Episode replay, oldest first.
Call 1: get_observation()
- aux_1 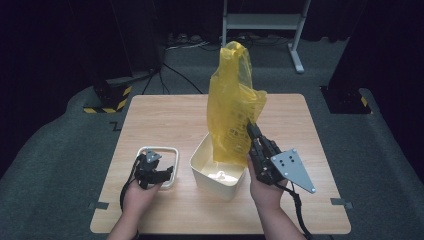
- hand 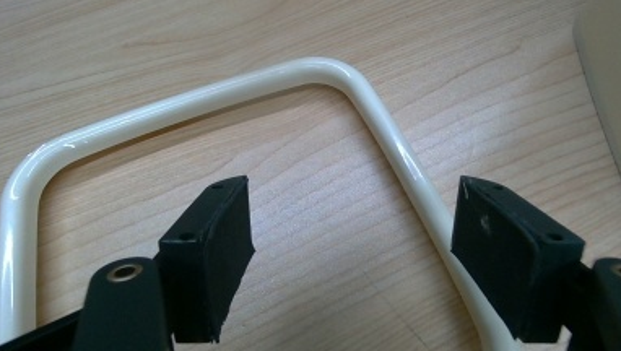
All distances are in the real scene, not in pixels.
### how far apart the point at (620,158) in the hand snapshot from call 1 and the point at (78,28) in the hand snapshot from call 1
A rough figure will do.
28 cm

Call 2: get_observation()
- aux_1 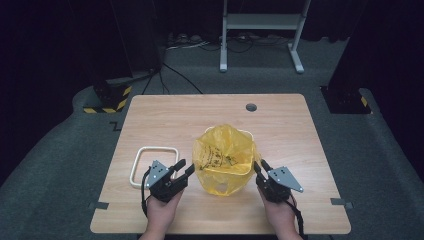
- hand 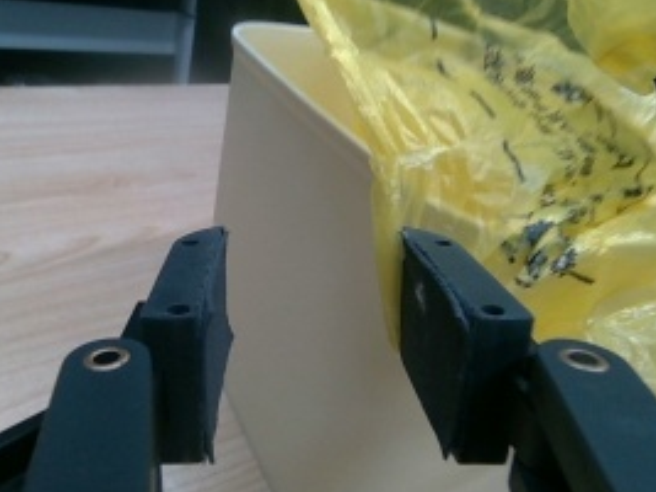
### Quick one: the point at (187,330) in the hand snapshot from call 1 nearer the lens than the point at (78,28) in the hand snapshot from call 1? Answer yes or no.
Yes

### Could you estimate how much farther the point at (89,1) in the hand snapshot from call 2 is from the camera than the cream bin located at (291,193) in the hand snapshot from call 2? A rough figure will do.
157 cm

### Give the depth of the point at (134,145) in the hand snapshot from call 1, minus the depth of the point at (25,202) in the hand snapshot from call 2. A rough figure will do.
-14 cm

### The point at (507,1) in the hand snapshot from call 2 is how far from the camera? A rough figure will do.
18 cm

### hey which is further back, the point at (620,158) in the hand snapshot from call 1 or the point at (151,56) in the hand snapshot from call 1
The point at (151,56) in the hand snapshot from call 1

